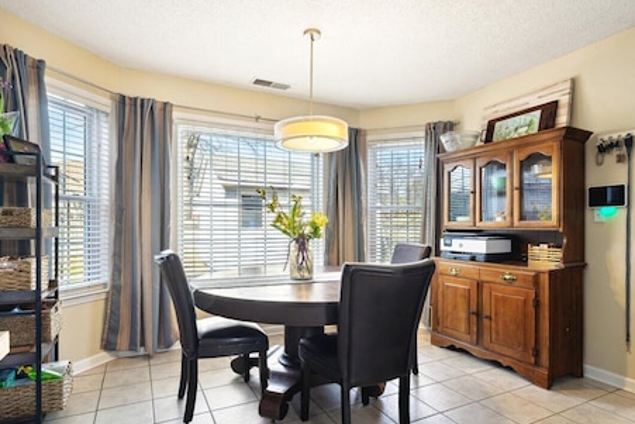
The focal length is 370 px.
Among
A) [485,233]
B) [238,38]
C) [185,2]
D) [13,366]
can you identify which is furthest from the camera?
[485,233]

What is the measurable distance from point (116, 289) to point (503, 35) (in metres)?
3.68

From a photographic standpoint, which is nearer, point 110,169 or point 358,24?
point 358,24

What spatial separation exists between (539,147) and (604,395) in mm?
1819

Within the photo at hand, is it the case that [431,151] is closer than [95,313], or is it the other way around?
[95,313]

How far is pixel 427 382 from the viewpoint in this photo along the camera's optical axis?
107 inches

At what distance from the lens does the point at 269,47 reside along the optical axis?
9.63 feet

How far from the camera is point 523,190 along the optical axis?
306cm

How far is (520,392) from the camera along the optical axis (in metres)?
2.59

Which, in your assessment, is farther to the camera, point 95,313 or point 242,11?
point 95,313

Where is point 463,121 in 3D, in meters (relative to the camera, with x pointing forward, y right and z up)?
(4.05, 1.57, 0.96)

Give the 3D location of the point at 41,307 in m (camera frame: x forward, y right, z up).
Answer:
(2.00, -1.56, -0.54)

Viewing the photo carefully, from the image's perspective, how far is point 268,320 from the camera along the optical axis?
1897 mm

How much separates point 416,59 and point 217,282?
2684mm

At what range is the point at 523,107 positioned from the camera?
341 centimetres

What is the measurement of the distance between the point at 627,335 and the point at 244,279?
3.18 meters

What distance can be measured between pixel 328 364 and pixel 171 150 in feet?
8.19

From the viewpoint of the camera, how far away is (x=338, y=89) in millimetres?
3861

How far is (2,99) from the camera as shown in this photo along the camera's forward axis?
2081 mm

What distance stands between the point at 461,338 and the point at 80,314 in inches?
127

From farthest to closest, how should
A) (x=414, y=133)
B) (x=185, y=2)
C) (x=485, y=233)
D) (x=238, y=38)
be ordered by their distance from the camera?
1. (x=414, y=133)
2. (x=485, y=233)
3. (x=238, y=38)
4. (x=185, y=2)

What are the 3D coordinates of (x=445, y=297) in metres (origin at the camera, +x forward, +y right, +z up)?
(3.43, 1.19, -0.81)

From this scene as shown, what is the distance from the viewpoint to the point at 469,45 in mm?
2943
